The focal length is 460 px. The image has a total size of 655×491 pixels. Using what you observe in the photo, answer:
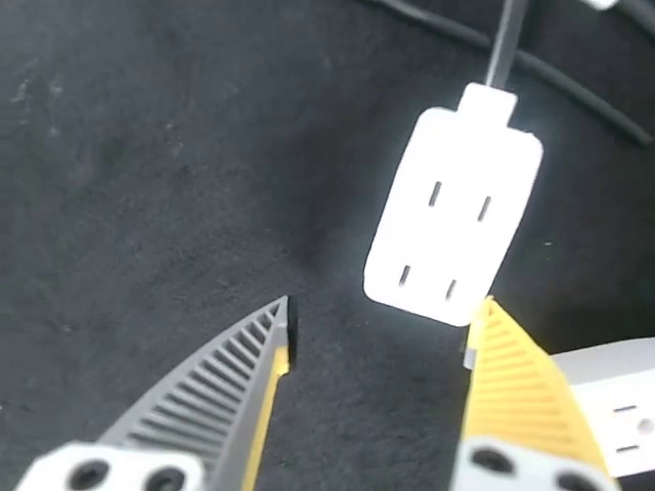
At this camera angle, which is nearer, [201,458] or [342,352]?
[201,458]

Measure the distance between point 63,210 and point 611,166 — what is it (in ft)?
0.50

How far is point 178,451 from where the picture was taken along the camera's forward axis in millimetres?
77

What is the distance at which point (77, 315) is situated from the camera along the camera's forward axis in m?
0.15

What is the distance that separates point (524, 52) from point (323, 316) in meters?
0.09

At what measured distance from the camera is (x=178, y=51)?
4.80 inches

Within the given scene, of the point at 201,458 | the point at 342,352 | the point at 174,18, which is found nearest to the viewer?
the point at 201,458

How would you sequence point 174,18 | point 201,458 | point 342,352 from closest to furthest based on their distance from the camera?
point 201,458 < point 174,18 < point 342,352

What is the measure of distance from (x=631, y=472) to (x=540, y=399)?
6.3 centimetres

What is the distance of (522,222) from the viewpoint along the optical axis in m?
0.13

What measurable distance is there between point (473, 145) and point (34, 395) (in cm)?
15.9

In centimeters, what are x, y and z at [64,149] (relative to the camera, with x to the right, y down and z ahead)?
(-7.1, -2.5, 13.2)

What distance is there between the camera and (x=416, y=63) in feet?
0.39

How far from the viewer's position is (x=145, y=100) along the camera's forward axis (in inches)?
4.96

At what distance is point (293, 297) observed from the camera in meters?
0.14

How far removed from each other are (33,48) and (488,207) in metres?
0.12

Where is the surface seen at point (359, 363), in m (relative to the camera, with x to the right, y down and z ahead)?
(0.013, 0.038, 0.144)

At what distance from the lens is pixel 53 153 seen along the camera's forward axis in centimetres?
13.2

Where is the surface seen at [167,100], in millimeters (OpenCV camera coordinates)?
(-40, -37, 126)

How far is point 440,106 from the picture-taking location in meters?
0.12

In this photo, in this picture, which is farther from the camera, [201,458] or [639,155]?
[639,155]

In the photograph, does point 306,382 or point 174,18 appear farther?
point 306,382

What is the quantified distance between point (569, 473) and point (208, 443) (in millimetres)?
57
